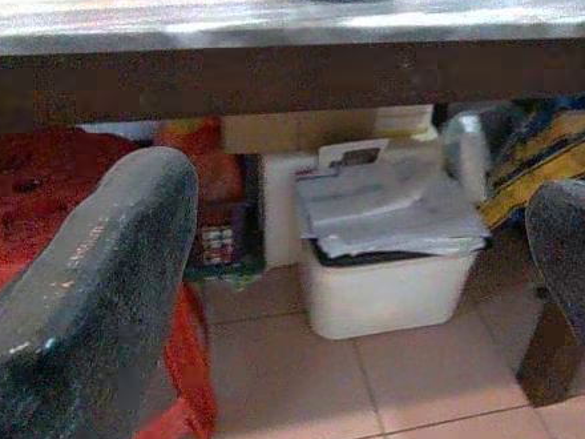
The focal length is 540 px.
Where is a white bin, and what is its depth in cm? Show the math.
Location: (415, 293)
Endpoints: (303, 289), (457, 298)
Apparent span = √((457 − 303)² + (298 − 289)²) = 154 px
True span ≈ 29.3 cm
Depth = focal length × true span ÷ apparent span = 540 × 29.3 ÷ 154 = 102.7 cm
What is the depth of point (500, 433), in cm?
90.0
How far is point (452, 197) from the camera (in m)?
1.02
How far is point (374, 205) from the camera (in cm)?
97.0
